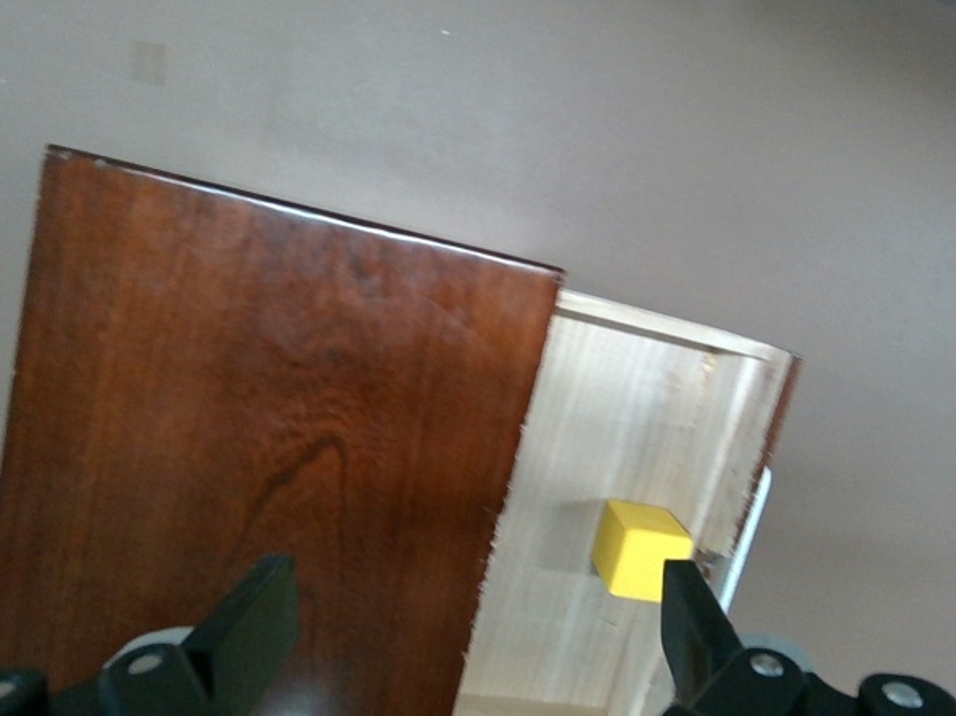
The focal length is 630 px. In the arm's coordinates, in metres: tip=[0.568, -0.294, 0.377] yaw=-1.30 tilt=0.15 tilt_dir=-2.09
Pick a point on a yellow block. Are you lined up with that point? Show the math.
Yellow block: at (641, 538)
Going straight down, the gripper lands at: (466, 392)
Offset right in the picture ≈ 0.112 m
Offset up in the picture ≈ -0.117 m
Picture right, in the arm's axes = (cos(yaw), sin(yaw)) = (cos(-1.30), sin(-1.30)) = (0.267, -0.964)
Picture up, in the arm's axes = (-sin(yaw), cos(yaw)) = (0.964, 0.267)
Move = offset right * picture right + offset up * picture up = 0.112 * (0.267, -0.964) + (-0.117) * (0.964, 0.267) = (-0.083, -0.139) m
Target = tip + move = (0.568, -0.294) + (-0.083, -0.139) = (0.485, -0.433) m
Length of the move = sqrt((-0.083)^2 + (-0.139)^2) = 0.162 m
Lined up (within 0.02 m)? 0.162 >= 0.02, so no
